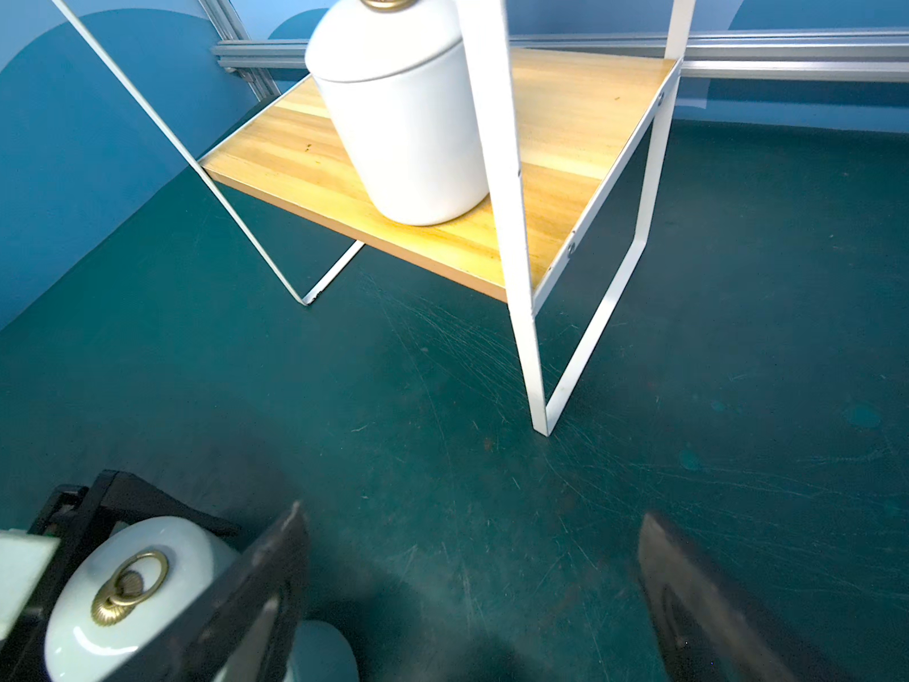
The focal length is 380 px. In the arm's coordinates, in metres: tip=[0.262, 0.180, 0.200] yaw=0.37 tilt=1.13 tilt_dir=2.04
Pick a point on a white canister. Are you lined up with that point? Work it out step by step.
White canister: pixel (383, 58)
Spot straight below the gripper: (521, 605)
Error right in the image ≈ -0.022 m
Error up in the image ≈ 0.146 m
Image right, in the arm's axes = (cos(yaw), sin(yaw)) = (cos(0.37), sin(0.37)) = (0.932, 0.362)
Image up, in the arm's axes = (-sin(yaw), cos(yaw)) = (-0.362, 0.932)
Move = error right × image right + error up × image up = -0.022 × (0.932, 0.362) + 0.146 × (-0.362, 0.932) = (-0.073, 0.128) m
Target = tip + move = (0.262, 0.180) + (-0.073, 0.128) = (0.189, 0.308) m
Distance to move = √((-0.073)² + 0.128²) = 0.147 m
Lined up (within 0.02 m)? 0.147 ≥ 0.02, so no
